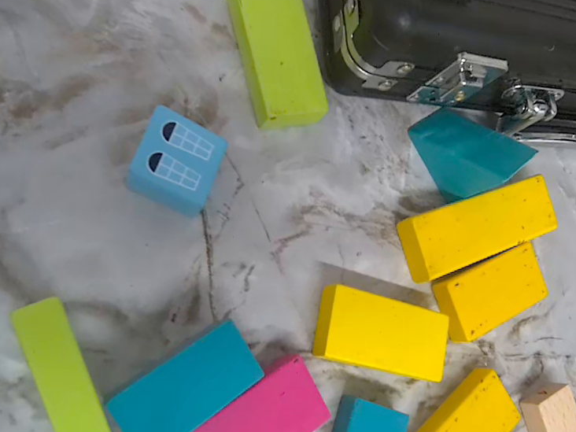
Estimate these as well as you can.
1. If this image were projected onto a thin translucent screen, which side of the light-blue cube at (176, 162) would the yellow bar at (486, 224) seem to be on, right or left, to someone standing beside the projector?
right
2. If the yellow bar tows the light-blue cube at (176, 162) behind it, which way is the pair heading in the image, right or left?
right
